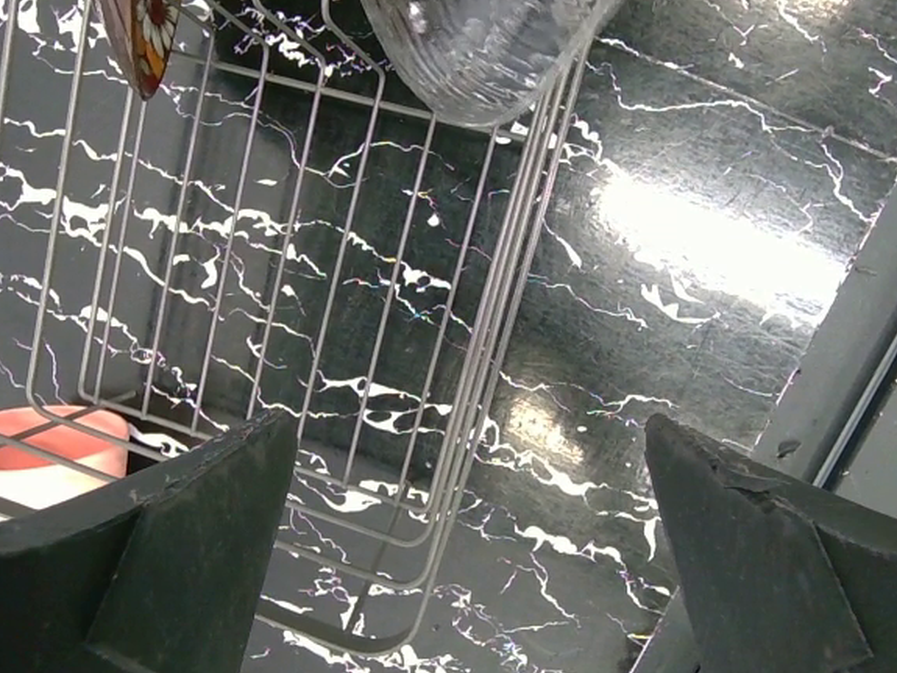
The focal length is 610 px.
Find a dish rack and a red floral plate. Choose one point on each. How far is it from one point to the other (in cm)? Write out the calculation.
Dish rack: at (409, 517), depth ≈ 34.1 cm
Red floral plate: at (136, 22), depth ≈ 23.4 cm
Difference in the image plane ≈ 24.1 cm
Depth difference = 34.1 - 23.4 = 10.7 cm
Straight-line distance = √(difference in the image plane² + depth difference²) = √(24.1² + 10.7²) = 26.4 cm
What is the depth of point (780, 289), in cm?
29.4
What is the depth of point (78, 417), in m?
0.354
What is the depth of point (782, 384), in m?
0.299
